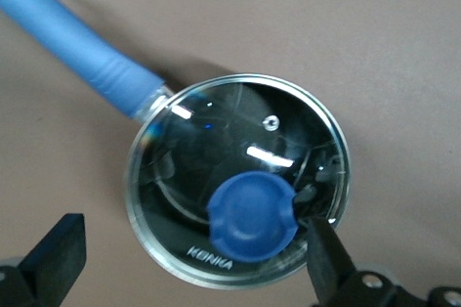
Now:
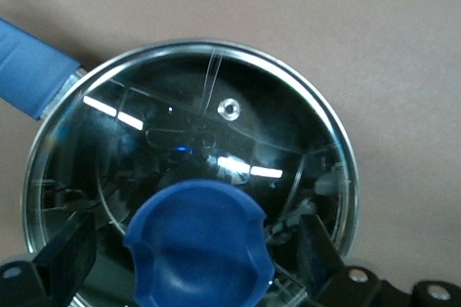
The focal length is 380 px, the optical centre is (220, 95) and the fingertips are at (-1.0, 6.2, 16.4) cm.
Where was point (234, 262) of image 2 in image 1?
[273, 222]
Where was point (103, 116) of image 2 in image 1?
[184, 122]
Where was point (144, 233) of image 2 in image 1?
[220, 202]
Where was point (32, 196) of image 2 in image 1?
[135, 173]
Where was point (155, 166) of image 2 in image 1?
[217, 157]
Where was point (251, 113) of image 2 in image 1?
[283, 124]
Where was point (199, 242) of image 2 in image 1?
[252, 209]
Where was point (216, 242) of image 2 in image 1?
[262, 209]
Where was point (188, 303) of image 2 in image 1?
[243, 245]
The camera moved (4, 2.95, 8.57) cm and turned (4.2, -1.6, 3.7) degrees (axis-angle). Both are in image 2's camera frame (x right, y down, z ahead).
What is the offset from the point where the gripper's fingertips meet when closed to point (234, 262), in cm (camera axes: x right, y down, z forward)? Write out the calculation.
In image 1: (273, 222)
Lens distortion: small
Without the rotation = (273, 222) rotated by (-4.2, 1.6, -3.7) degrees = (295, 250)
Shift in x = 295 − 234 = 61 px
Pixels from centre = 295 − 220 = 75 px
Depth = (focal length × move right − pixels from centre × move ahead) / shift = (380 × 4 − 75 × 8.57) / 61 = (1520 − 642.75) / 61 = 877.25 / 61 = 14.4 cm
Right of the camera = (x − centre x) × depth / focal length = (234 − 220) × 14.4 / 380 = 0.5 cm
Down from the camera = (y − centre y) × depth / focal length = (262 − 95) × 14.4 / 380 = 6.3 cm
From the fingertips = (right, down, depth) − fingertips = (0.5, 6.3, 14.4) − (-1.0, 6.2, 16.4) = (1.5, 0.1, -2.0) cm
Would closing now pinch that exact spot? yes
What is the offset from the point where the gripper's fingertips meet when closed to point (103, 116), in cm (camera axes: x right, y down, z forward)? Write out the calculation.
In image 1: (184, 122)
Lens distortion: small
Without the rotation = (184, 122) rotated by (-4.2, 1.6, -3.7) degrees = (197, 152)
Shift in x = 197 − 103 = 94 px
Pixels from centre = 197 − 220 = -23 px
Depth = (focal length × move right − pixels from centre × move ahead) / shift = (380 × 4 − (-23) × 8.57) / 94 = (1520 − (-197.11)) / 94 = 1717.11 / 94 = 18.3 cm
Right of the camera = (x − centre x) × depth / focal length = (103 − 220) × 18.3 / 380 = -5.6 cm
Down from the camera = (y − centre y) × depth / focal length = (116 − 95) × 18.3 / 380 = 1.0 cm
From the fingertips = (right, down, depth) − fingertips = (-5.6, 1.0, 18.3) − (-1.0, 6.2, 16.4) = (-4.6, -5.2, 1.9) cm
Would closing now pinch that exact spot? no
